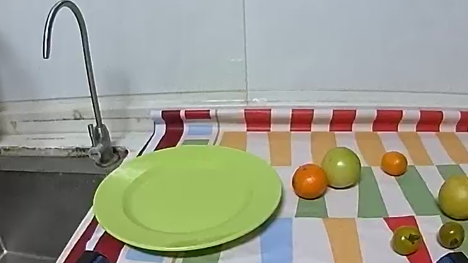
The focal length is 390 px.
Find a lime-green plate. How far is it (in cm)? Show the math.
Pixel: (184, 198)
Edges: (94, 212), (281, 183)
Size in pixels = sqrt((281 - 94)^2 + (212 - 183)^2) = 189 px
Real size ≈ 21.9 cm
Distance = focal length * real size / size in pixels = 390 * 21.9 / 189 = 45.2 cm
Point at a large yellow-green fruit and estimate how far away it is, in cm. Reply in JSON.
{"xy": [458, 195], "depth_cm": 39.5}
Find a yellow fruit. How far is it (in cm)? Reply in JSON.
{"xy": [405, 240], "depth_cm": 35.6}
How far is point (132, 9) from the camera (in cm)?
56.2
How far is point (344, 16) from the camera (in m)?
0.56
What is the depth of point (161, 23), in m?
0.57
